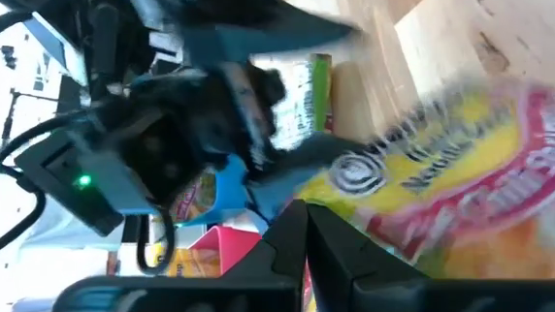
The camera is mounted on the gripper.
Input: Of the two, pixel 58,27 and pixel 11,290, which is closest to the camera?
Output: Pixel 58,27.
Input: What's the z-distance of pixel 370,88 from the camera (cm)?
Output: 26.6 centimeters.
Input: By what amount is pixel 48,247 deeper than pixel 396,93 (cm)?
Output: 341.7 centimeters.
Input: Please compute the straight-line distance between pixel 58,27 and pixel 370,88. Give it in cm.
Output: 22.9 centimeters.
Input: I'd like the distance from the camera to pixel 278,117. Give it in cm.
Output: 33.3 centimeters.
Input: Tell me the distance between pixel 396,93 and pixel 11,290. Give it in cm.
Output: 474.0 centimeters.
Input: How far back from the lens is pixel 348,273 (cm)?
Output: 6.2 centimeters.
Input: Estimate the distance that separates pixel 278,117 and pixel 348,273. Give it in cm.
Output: 27.9 centimeters.
